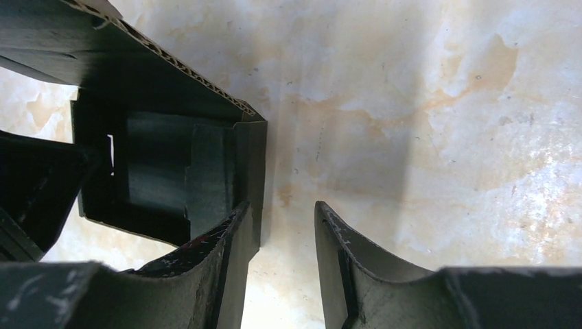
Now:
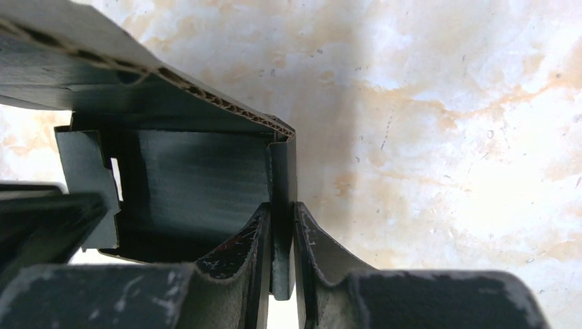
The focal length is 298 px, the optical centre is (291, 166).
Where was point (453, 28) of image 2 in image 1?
[370, 37]
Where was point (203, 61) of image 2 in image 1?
hidden
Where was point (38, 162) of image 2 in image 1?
hidden
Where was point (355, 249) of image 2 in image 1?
[302, 260]
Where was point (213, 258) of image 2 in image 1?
on the gripper
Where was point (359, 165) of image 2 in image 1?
[298, 177]
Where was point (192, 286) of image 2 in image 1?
on the gripper
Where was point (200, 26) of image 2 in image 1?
hidden
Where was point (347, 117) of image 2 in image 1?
[284, 130]
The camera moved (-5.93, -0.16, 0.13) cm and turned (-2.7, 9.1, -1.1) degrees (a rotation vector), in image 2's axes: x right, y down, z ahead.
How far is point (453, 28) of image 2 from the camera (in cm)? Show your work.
Same point in image 1: (370, 37)
Lens distortion: small
Without the rotation = (370, 37) rotated by (2.7, -9.1, 1.1) degrees = (325, 25)
Disparity in x = 325 − 453 = -128 px
Pixels from centre = 325 − 291 = 34 px
Depth = (focal length × move right − pixels from centre × move ahead) / disparity = (298 × (-5.93) − 34 × 0.13) / (-128) = (-1767.14 − 4.42) / (-128) = -1771.56 / (-128) = 13.8 cm
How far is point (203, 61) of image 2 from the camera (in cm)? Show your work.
Same point in image 1: hidden, so can't triangulate
Depth ≈ 17.7 cm
